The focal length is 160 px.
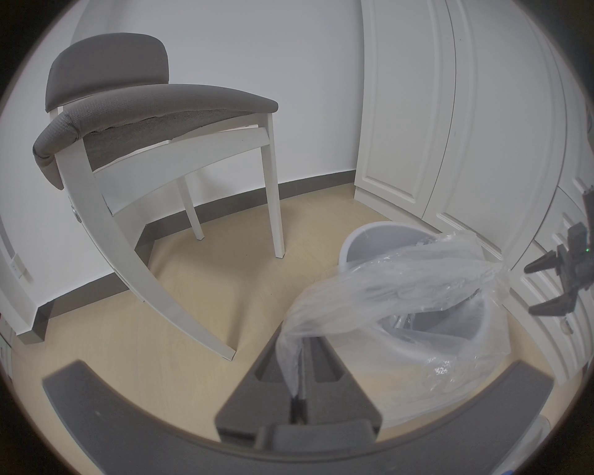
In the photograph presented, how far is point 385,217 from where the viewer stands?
28.46 inches

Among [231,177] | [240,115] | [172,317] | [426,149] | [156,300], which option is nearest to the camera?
[156,300]

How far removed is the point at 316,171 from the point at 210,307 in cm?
85.5

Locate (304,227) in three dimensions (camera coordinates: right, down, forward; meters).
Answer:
(0.032, -0.048, 0.670)

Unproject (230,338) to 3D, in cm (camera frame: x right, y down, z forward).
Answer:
(-15.8, 23.9, 32.4)

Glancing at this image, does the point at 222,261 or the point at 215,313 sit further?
the point at 222,261

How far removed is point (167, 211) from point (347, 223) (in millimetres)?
826

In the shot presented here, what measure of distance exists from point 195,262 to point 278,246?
1.045 feet

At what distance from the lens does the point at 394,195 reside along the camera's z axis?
62.6 cm

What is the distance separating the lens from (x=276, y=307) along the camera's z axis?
15.46 inches

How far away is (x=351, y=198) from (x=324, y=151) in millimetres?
311

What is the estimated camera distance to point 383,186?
0.67m

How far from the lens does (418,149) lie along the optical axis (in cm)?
45.3

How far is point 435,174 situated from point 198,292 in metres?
0.89

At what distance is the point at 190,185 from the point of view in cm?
60.9

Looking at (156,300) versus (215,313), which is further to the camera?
(215,313)

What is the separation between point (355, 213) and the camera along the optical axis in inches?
29.67

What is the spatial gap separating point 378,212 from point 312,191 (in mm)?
413

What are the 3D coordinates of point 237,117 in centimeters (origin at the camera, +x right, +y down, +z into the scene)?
(-13.1, -26.9, 29.0)

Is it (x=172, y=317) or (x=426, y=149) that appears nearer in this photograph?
(x=172, y=317)

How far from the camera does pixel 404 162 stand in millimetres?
527

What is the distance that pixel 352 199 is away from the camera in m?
0.87

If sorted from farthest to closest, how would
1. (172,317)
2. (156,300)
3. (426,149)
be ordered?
(426,149)
(172,317)
(156,300)
